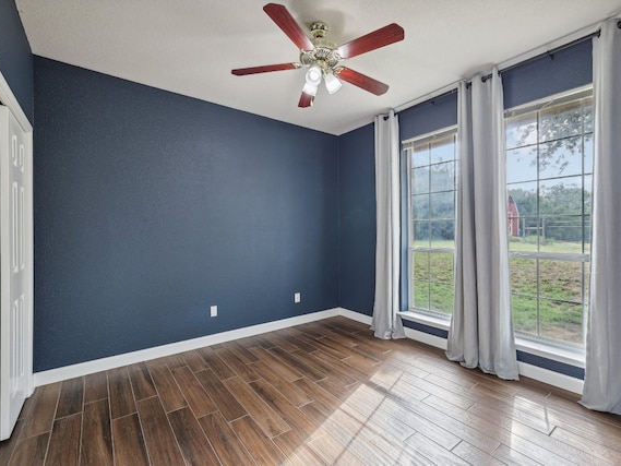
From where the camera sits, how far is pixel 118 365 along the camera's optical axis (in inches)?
114

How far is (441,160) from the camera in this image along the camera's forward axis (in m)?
3.34

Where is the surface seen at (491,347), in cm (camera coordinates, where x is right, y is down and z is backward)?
(163, 103, -260)

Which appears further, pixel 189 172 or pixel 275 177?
pixel 275 177

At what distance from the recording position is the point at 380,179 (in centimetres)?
374

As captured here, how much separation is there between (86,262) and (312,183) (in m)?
2.72

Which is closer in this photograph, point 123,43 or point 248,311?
point 123,43

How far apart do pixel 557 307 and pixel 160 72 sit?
160 inches

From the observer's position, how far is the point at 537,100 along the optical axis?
242 cm

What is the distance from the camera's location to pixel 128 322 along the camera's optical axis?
9.70ft

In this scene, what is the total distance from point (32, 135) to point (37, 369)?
191 cm

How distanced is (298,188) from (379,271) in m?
1.57

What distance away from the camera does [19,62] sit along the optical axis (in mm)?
2120

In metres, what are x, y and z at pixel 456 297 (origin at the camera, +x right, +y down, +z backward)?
(1.46, 0.64, -2.89)

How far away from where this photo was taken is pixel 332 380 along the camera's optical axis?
257cm

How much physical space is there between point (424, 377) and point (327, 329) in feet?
5.01

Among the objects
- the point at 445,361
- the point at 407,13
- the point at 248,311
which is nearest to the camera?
the point at 407,13

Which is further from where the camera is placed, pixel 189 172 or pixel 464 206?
pixel 189 172

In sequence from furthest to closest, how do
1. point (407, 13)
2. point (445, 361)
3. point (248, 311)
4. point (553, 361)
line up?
point (248, 311)
point (445, 361)
point (553, 361)
point (407, 13)

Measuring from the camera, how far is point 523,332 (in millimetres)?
2625

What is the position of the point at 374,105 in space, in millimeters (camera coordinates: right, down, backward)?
(763, -1493, -3462)

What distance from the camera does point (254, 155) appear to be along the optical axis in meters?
3.76

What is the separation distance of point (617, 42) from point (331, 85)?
196 centimetres
